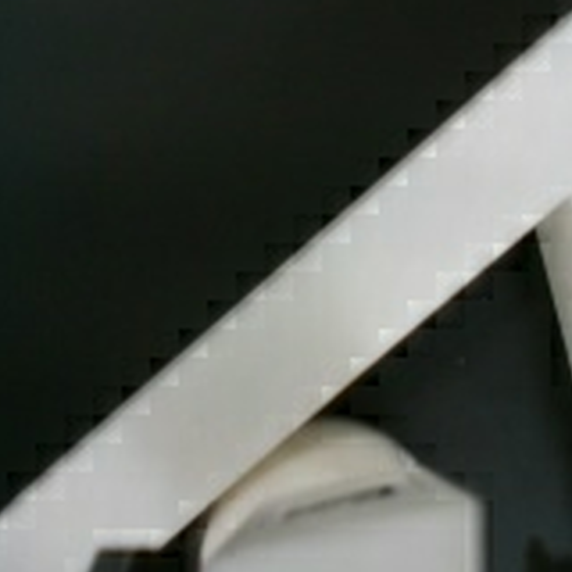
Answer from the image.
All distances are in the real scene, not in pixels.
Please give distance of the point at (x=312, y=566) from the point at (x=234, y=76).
The straight-line distance between the point at (x=312, y=566) and the point at (x=234, y=76) is 8.7 cm.
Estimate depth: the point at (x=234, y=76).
Seen from the camera, the point at (x=234, y=76) lies at a depth of 16.2 cm.
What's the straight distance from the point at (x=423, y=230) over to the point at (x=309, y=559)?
In the real scene, the point at (x=423, y=230) and the point at (x=309, y=559) are separated by 5.2 cm, point to point.
